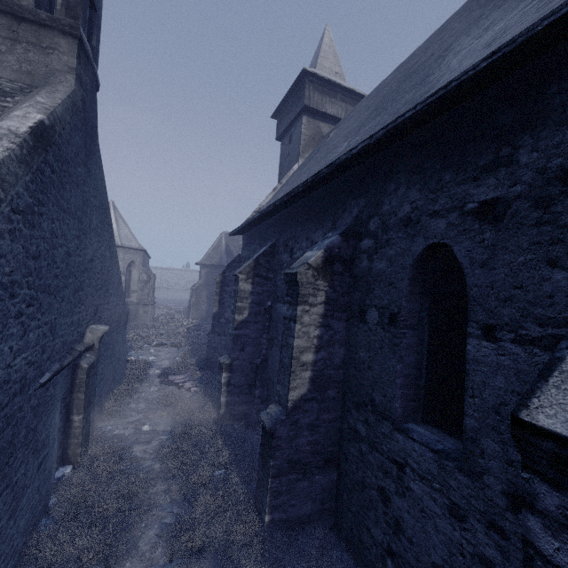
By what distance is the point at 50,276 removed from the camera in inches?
188

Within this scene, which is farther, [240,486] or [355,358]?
[240,486]

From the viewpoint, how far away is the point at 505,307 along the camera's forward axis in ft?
9.81

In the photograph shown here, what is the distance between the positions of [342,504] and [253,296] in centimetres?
585

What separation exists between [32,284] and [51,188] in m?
1.64

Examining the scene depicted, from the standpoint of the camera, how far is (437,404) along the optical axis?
13.2 feet

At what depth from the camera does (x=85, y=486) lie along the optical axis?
5.96 metres

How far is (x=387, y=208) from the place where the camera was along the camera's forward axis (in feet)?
15.5

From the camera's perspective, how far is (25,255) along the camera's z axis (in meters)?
3.75

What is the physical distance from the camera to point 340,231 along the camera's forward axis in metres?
5.69

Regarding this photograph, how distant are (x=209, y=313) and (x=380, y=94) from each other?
98.9 feet

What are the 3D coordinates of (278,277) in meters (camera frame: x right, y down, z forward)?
(-0.19, -0.21, 9.16)

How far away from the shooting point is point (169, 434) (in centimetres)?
858

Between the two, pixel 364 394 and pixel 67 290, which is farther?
pixel 67 290

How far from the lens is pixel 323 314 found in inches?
213

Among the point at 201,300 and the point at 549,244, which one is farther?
the point at 201,300

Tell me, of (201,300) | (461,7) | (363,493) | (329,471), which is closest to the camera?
(363,493)

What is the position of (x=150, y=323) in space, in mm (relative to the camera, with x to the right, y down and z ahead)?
(-13154, 3889, 27969)

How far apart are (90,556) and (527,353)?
6.62m

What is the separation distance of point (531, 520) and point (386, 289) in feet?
10.5

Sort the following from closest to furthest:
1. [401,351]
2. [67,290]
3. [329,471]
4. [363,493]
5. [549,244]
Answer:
[549,244]
[401,351]
[363,493]
[329,471]
[67,290]

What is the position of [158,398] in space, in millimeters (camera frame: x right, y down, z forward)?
(-4968, 4511, 11234)

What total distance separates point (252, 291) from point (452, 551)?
729 cm
